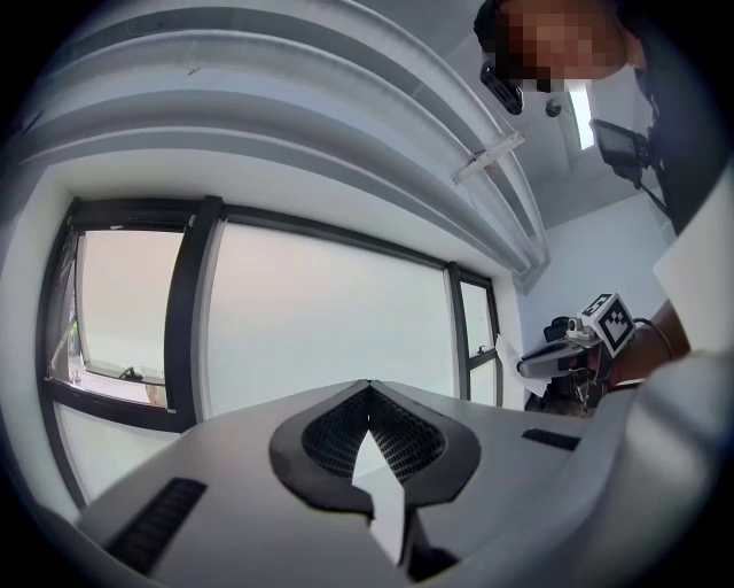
farther from lens, point (489, 363) or point (342, 188): Point (489, 363)
point (489, 363)–point (512, 217) distance: 1.57 m
point (430, 265) camera distance: 1.38 m
